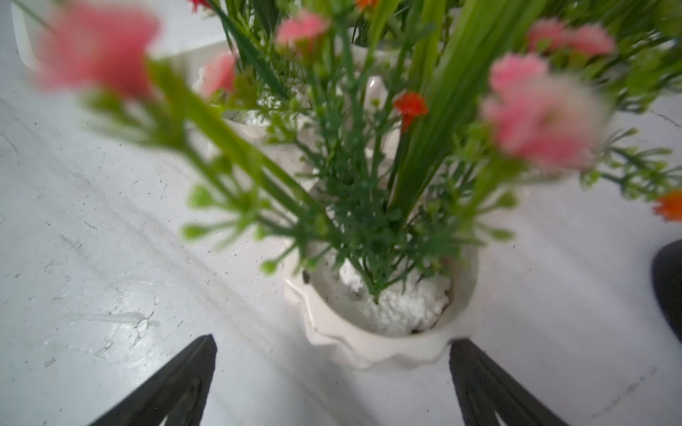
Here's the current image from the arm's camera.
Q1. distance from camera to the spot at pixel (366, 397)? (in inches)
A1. approx. 5.2 inches

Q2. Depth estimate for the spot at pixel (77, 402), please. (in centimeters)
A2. approx. 12.5 centimeters

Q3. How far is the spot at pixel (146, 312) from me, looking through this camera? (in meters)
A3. approx. 0.148 meters

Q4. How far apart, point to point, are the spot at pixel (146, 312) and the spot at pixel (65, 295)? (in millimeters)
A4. approx. 56 millimeters

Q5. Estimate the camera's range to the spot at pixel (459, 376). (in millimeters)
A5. approx. 90 millimeters

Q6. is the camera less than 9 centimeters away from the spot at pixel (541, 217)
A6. no

